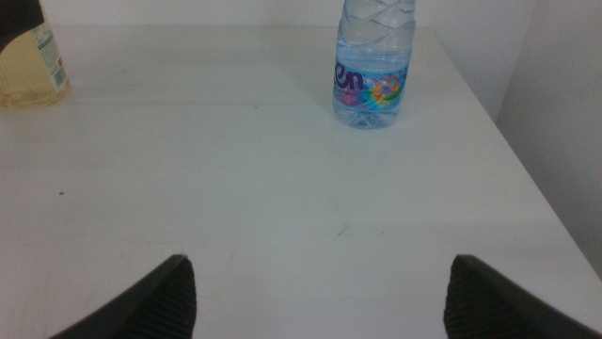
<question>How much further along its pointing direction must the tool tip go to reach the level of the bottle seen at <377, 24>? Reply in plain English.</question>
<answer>The forward offset of the bottle seen at <377, 24> from the gripper's fingertips along the tool axis is 25.7 cm.</answer>
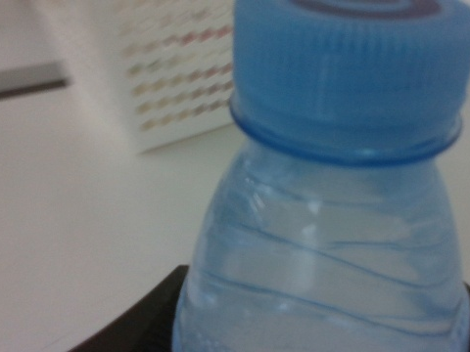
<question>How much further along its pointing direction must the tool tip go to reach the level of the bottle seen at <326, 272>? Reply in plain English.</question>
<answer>The forward offset of the bottle seen at <326, 272> from the gripper's fingertips along the tool axis is 12.3 cm.</answer>
